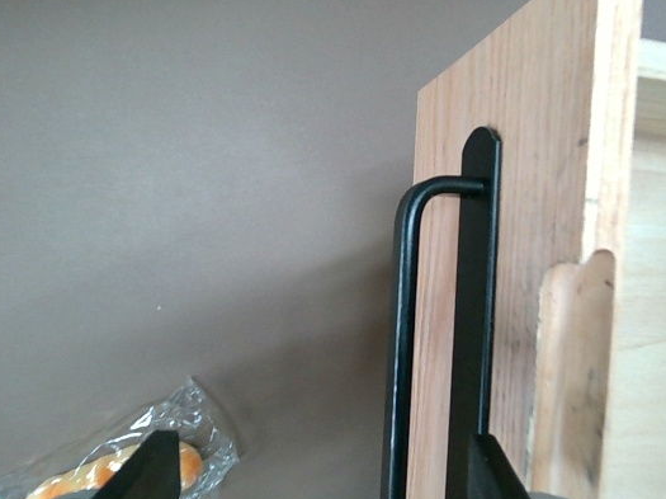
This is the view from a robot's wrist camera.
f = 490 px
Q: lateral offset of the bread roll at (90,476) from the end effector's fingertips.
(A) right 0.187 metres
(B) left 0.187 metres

B

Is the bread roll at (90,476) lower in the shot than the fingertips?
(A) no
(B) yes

B

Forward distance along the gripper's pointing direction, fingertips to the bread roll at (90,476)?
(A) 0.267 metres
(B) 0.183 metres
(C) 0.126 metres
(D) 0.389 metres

B

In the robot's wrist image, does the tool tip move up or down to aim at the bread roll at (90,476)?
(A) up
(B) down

B

